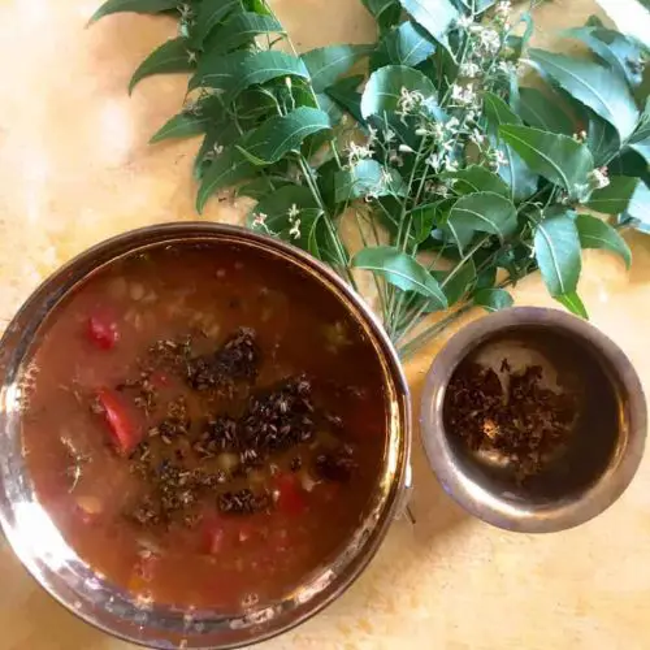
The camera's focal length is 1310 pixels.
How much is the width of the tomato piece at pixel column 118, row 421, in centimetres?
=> 1.1 cm
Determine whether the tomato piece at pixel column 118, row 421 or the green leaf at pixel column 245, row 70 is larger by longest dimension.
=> The green leaf is bigger.
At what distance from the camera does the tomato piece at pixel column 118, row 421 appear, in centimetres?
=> Looks like 60.1 cm.
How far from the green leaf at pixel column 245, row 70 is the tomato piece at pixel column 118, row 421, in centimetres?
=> I get 16.9 cm.
